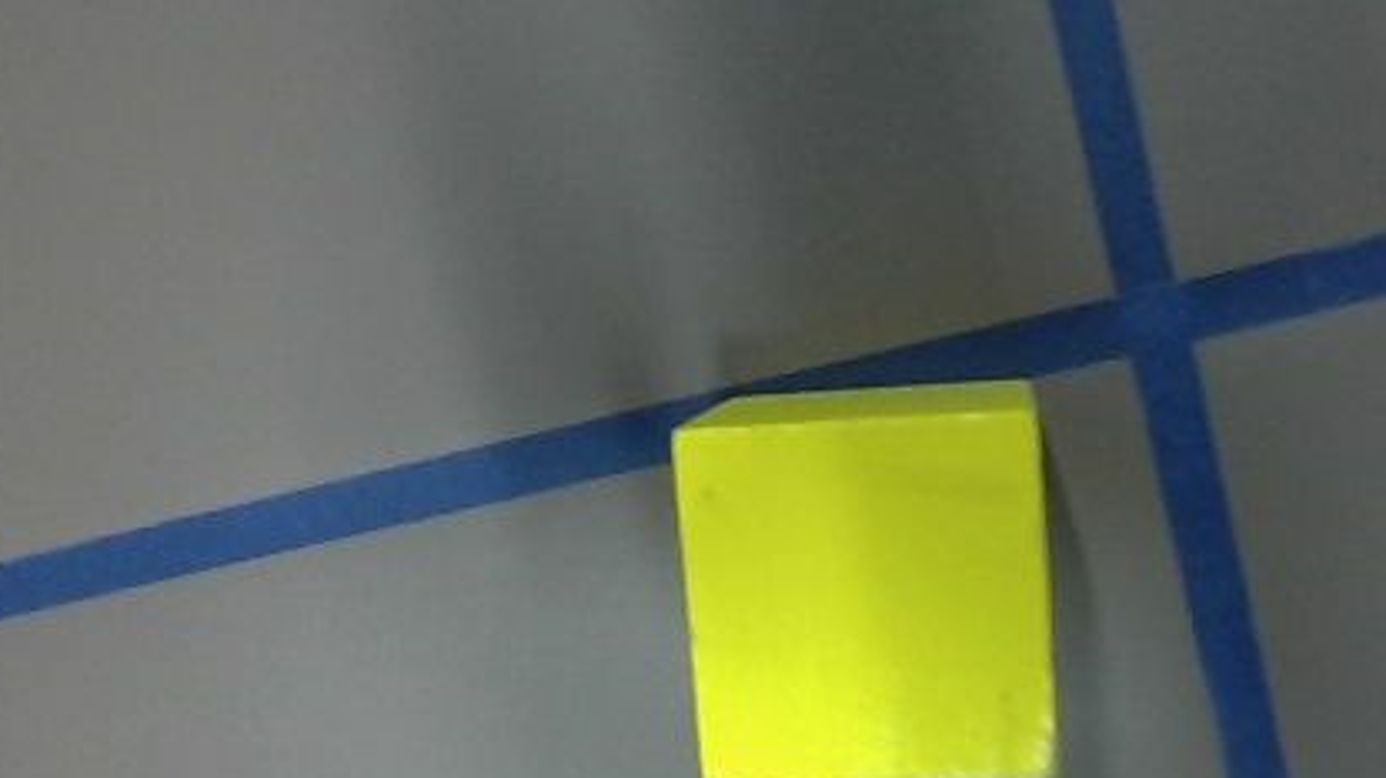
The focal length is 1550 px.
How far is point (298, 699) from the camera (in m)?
0.27
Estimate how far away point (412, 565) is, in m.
0.27
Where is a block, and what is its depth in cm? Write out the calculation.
Pixel: (863, 525)
Edges: (689, 600), (1046, 579)
Size in the image = √((1046 − 689)² + (600 − 579)²) = 358 px
Real size ≈ 4.9 cm
Depth = focal length × real size ÷ size in the image = 1550 × 4.9 ÷ 358 = 21.2 cm
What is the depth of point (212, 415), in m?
0.26
